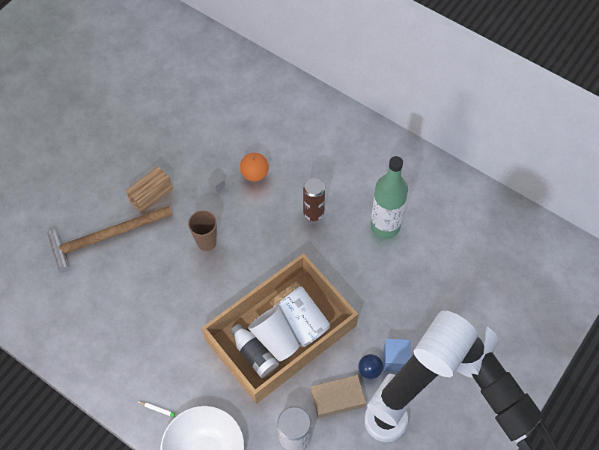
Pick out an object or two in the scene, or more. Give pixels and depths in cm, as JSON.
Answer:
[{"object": "block", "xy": [149, 189], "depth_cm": 215.4}, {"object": "ball", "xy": [371, 366], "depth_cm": 193.6}]

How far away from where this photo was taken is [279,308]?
194.7 cm

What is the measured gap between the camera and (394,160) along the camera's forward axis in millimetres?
1900

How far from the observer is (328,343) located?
1.989 m

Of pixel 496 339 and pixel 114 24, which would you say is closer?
pixel 496 339

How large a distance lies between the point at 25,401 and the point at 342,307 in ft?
4.475

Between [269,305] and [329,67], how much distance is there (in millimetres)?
674

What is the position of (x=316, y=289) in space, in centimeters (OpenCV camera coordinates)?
(4.1, 15.7, 208.1)

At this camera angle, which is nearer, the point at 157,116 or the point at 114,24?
the point at 157,116

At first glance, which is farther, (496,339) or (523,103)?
(523,103)

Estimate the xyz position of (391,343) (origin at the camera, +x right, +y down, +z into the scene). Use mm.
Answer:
(209, 270, 1959)

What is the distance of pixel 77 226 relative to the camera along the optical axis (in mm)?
2172

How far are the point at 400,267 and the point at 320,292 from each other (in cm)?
20.9

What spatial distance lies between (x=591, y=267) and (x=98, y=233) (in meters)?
1.217

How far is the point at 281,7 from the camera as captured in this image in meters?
2.226

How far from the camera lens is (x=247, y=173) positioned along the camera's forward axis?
218.0 cm

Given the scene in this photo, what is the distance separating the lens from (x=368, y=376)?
76.58 inches

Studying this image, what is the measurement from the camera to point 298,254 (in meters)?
2.129
